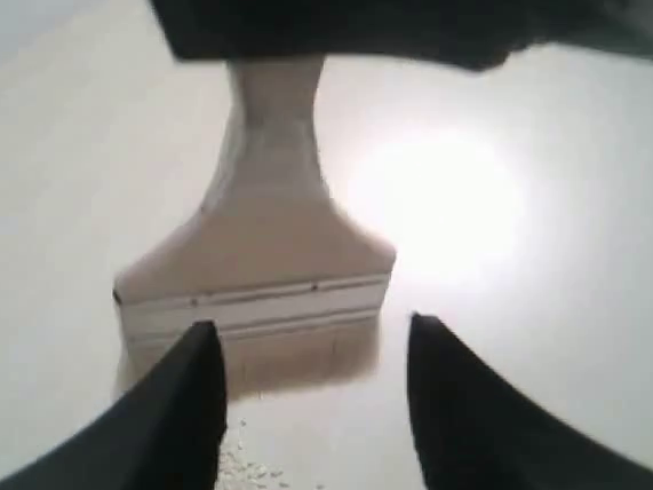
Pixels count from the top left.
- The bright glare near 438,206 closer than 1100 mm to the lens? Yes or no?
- yes
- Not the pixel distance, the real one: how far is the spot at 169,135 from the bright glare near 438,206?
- It comes to 238 mm.
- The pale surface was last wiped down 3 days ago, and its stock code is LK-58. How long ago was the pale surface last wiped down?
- 3 days ago
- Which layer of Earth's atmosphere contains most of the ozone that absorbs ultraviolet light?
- The stratosphere
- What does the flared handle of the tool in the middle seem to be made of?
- It seems to be made of wood.
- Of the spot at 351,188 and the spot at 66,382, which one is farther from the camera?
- The spot at 351,188 is deeper.
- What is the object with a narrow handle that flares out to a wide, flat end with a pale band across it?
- A brush
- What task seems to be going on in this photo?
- Small crumbs or bits are being swept across a pale surface.
